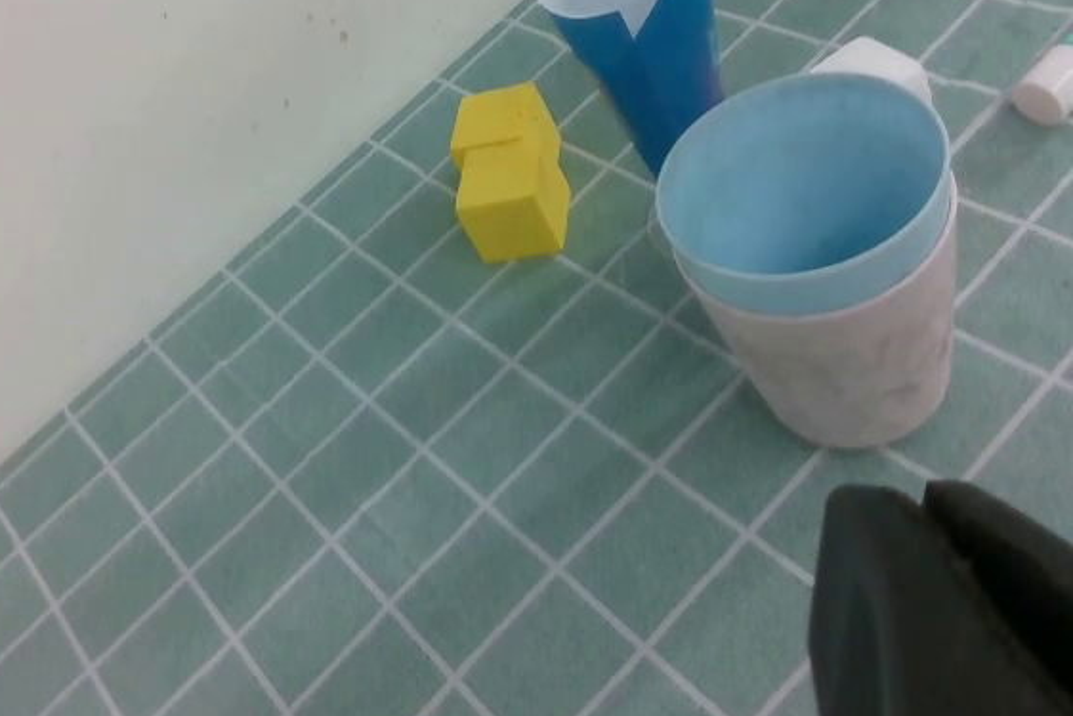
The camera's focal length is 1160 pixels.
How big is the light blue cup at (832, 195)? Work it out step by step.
True size ≈ 7.9 cm
Opposite edges: (657, 195), (949, 195)
Size in the image = 949 - 657 = 292 px
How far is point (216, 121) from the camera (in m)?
0.553
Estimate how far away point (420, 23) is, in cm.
60.1
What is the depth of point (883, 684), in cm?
8.2
